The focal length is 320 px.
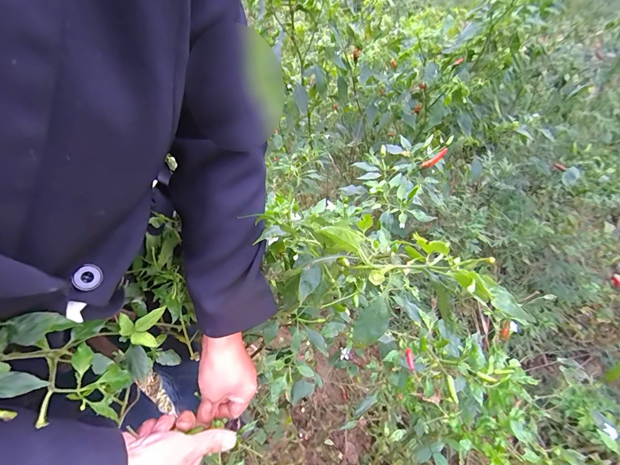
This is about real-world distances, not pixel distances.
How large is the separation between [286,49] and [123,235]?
51.0cm

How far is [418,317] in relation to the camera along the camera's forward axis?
43.4 centimetres

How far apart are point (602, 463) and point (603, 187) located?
44.33 inches

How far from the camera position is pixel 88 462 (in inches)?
9.38

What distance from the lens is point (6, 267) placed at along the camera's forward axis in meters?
0.142

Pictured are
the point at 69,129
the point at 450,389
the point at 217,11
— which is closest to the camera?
the point at 69,129

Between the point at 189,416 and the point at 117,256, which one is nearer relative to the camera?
the point at 117,256

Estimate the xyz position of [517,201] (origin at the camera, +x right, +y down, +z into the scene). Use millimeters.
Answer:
(700, -105, 1065)

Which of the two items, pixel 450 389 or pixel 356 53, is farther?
pixel 356 53

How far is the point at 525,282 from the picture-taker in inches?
43.34

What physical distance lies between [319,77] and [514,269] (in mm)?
960

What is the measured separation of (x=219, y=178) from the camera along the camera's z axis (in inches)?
11.23

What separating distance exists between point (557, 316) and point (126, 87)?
131.3 centimetres

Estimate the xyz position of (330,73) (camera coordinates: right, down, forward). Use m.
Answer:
(0.040, -0.318, 0.634)

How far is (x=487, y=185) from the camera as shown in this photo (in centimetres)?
112.8

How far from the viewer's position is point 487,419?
413 millimetres

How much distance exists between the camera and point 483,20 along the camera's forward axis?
49.0cm

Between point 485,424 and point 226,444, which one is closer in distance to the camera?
point 226,444

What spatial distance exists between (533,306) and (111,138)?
1275mm

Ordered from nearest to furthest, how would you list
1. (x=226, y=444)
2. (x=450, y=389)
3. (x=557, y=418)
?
(x=226, y=444)
(x=450, y=389)
(x=557, y=418)

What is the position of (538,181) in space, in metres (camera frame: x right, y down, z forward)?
(0.807, -0.179, 1.115)

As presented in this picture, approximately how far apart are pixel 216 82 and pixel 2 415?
10.50 inches

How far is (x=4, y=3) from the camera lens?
10.9cm
